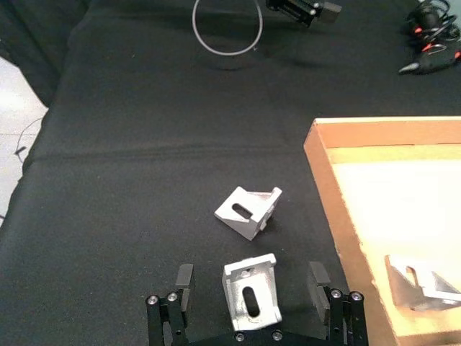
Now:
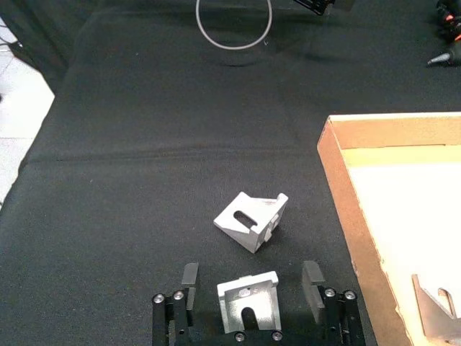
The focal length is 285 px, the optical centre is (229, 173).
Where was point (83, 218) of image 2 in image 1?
[93, 211]
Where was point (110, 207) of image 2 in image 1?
[118, 201]
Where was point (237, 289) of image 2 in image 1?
[240, 270]
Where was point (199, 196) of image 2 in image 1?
[200, 191]
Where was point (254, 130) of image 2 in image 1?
[247, 130]
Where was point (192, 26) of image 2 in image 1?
[186, 30]
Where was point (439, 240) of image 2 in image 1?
[407, 227]
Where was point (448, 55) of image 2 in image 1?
[417, 65]
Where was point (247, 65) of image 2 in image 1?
[238, 70]
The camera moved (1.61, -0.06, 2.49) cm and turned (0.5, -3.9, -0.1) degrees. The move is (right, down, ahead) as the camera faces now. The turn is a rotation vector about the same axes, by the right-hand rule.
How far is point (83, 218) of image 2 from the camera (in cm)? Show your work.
In image 1: (93, 211)
Lens distortion: small
Without the rotation = (93, 211) rotated by (-0.5, 3.9, 0.1) degrees = (116, 212)
Shift in x = 116 − 83 = 33 px
Pixels from centre = 116 − 229 = -113 px
Depth = (focal length × move right − pixels from centre × move ahead) ÷ shift = (285 × 1.61 − (-113) × 2.49) ÷ 33 = (458.85 − (-281.37)) ÷ 33 = 740.22 ÷ 33 = 22.4 cm
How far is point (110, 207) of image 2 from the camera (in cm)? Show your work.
In image 1: (118, 201)
Lens distortion: small
Without the rotation = (118, 201) rotated by (-0.5, 3.9, 0.1) degrees = (140, 203)
Shift in x = 140 − 110 = 30 px
Pixels from centre = 140 − 229 = -89 px
Depth = (focal length × move right − pixels from centre × move ahead) ÷ shift = (285 × 1.61 − (-89) × 2.49) ÷ 30 = (458.85 − (-221.61)) ÷ 30 = 680.46 ÷ 30 = 22.7 cm
